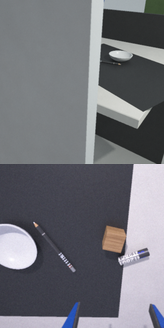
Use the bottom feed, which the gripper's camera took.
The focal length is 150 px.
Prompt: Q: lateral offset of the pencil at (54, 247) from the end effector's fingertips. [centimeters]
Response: 11.6 centimeters to the left or so.

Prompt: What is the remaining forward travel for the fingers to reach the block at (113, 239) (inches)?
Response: The block at (113, 239): 6.0 inches.

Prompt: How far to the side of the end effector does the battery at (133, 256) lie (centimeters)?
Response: It comes to 5.1 centimeters to the right.

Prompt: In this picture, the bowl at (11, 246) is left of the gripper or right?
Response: Left, as far as I can tell.

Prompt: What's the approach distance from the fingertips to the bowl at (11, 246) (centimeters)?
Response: 17.8 centimeters or so.

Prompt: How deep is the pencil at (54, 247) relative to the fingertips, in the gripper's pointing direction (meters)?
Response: Approximately 0.177 meters.

